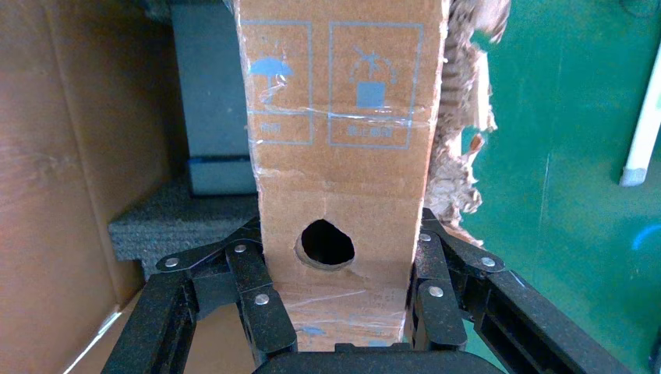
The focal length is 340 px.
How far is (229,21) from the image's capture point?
0.333 meters

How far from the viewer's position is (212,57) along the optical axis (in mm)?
341

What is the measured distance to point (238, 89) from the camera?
13.84 inches

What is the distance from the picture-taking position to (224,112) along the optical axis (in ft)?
1.173

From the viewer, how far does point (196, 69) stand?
0.344 metres
